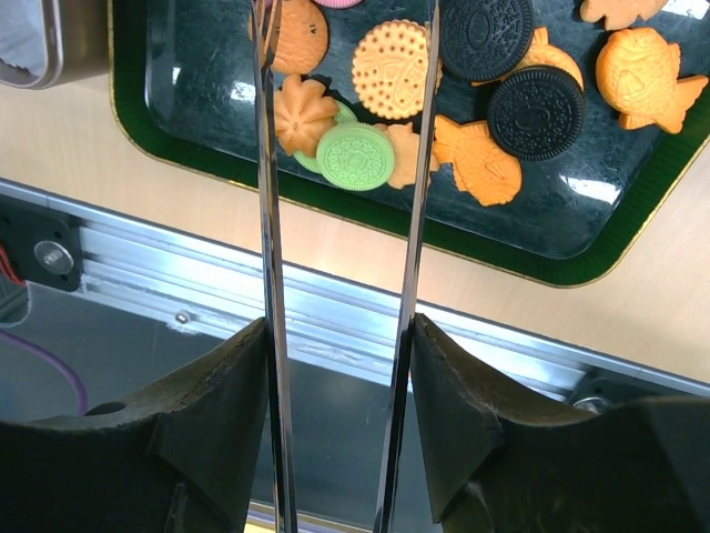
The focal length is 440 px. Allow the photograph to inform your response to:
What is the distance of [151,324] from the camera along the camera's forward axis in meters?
0.365

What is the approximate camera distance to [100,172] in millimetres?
298

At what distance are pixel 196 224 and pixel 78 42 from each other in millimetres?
127

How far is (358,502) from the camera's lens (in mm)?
463

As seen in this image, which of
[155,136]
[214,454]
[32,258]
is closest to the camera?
[214,454]

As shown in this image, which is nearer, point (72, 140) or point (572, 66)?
point (572, 66)

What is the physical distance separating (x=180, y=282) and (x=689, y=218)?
0.350m

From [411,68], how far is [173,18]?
134 mm

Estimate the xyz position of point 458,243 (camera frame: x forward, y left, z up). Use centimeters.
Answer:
(27.6, -6.4, 1.6)

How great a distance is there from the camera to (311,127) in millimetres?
241

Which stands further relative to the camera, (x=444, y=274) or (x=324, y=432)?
(x=324, y=432)

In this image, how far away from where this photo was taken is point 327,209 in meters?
0.267

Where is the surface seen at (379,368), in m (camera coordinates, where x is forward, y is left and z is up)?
(0.359, -0.019, -0.081)

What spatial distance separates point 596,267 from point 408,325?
0.624ft

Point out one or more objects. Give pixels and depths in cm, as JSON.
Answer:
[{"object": "black tray", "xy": [555, 217], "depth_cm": 27.1}]

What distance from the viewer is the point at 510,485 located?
0.055 m

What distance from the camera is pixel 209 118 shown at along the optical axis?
0.265 meters

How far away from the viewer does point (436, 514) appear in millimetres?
91
